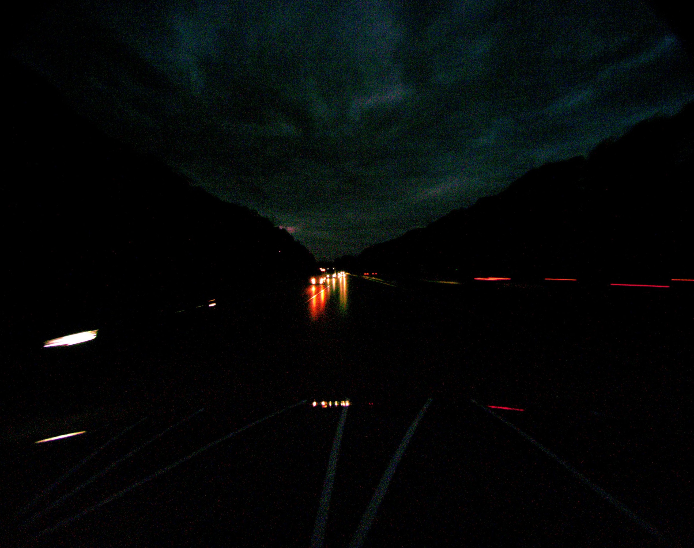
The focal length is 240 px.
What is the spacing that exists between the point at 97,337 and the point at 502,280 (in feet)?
75.6

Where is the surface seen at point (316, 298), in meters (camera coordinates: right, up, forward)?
(-2.14, -1.49, 16.57)

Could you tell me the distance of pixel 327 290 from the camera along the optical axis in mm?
24386

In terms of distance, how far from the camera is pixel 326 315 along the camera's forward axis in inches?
388

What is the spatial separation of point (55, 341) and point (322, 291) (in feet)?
65.0

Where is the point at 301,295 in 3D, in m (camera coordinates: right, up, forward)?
(-3.86, -1.49, 19.83)

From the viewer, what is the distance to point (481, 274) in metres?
43.1

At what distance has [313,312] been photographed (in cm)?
1056

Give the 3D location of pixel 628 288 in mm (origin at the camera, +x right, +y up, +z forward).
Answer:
(16443, -684, 14290)

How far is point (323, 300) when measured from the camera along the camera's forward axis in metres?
15.4

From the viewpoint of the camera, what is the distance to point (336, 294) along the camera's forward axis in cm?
1945

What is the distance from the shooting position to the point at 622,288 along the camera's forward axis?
14.6 m

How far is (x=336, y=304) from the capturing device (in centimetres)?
1297

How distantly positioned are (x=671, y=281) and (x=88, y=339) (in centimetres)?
2306

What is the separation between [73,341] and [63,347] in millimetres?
118

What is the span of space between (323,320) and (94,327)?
18.9 ft

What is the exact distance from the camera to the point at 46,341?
3.69 metres
